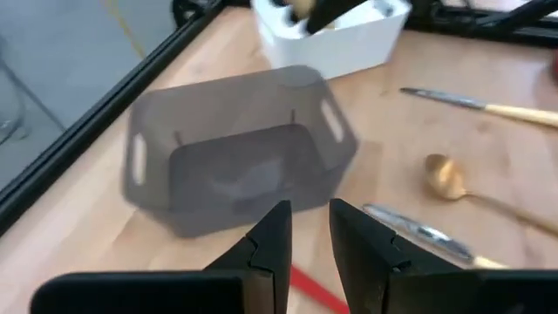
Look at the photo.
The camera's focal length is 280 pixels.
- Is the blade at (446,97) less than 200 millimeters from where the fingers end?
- no
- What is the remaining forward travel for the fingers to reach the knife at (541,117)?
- 0.250 meters
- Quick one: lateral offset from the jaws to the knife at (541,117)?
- right by 0.314 meters
